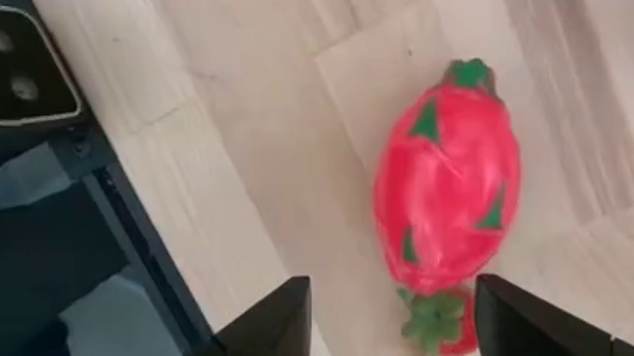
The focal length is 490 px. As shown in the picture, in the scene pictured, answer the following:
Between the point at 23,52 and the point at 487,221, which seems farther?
the point at 23,52

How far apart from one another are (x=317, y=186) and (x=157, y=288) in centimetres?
8.6

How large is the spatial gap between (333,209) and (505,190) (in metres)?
0.071

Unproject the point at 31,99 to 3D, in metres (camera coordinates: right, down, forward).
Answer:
(-0.097, -0.026, 0.174)

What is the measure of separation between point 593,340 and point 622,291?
0.136 m

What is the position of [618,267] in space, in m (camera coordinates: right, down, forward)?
(0.114, 0.034, 0.178)

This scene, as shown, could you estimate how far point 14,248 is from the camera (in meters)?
0.548

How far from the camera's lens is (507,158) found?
14.4 cm

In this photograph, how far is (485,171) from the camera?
14.0 cm

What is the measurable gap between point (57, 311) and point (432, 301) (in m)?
0.550

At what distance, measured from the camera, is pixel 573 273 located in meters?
0.182

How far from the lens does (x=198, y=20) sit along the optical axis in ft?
0.622

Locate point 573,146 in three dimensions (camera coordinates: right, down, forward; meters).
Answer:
(0.093, -0.011, 0.174)

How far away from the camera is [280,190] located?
196mm

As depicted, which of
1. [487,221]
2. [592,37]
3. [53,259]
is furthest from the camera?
[53,259]

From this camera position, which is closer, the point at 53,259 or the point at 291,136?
the point at 291,136

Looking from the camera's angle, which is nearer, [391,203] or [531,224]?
[391,203]

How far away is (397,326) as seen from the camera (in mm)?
198

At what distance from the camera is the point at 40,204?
573mm

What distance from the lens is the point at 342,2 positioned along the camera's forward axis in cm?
17.9

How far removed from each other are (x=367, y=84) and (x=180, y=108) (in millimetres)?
74

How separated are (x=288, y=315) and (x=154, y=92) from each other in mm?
142

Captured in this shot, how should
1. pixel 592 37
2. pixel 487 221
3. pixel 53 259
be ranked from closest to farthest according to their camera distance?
pixel 487 221
pixel 592 37
pixel 53 259
